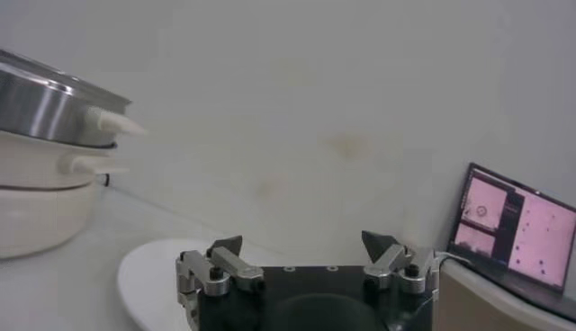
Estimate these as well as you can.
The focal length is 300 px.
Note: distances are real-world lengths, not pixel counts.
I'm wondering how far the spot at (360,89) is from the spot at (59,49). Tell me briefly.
About 72.8cm, straight-line.
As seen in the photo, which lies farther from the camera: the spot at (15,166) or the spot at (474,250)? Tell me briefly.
I'd go with the spot at (474,250).
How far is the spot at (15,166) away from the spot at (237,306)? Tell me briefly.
Just about 31.8cm.
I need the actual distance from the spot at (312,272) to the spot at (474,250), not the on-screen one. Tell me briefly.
About 76.2cm, straight-line.
